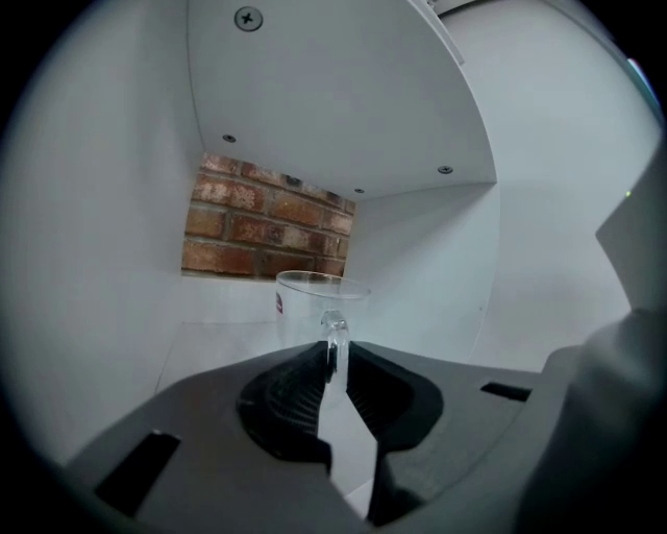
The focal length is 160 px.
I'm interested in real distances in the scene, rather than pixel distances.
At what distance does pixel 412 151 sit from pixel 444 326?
18.2cm

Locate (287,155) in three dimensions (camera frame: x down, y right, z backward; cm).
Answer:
(-12.9, -5.7, -15.8)

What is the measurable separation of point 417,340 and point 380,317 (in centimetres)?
6.2

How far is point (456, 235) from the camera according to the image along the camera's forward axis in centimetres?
14.5

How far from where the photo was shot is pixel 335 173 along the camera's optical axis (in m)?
0.189

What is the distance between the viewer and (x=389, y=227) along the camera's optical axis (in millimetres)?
220

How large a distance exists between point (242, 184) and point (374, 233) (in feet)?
0.832

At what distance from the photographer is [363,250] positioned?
26.0 cm

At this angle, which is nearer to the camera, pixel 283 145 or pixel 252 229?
pixel 283 145

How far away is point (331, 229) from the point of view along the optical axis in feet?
1.230

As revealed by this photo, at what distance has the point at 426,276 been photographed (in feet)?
0.562

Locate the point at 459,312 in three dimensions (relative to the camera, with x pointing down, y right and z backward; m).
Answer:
(0.049, 0.130, -0.137)

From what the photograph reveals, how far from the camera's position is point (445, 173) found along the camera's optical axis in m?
0.131

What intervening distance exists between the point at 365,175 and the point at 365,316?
20.5cm

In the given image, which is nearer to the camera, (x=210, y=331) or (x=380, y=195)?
(x=210, y=331)

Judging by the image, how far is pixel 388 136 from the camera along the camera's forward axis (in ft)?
0.342

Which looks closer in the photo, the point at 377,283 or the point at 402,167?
the point at 402,167

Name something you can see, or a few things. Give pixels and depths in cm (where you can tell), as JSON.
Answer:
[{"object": "clear glass cup", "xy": [312, 306]}, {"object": "brick wall", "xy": [262, 223], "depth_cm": 28.1}, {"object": "handle", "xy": [335, 333]}]
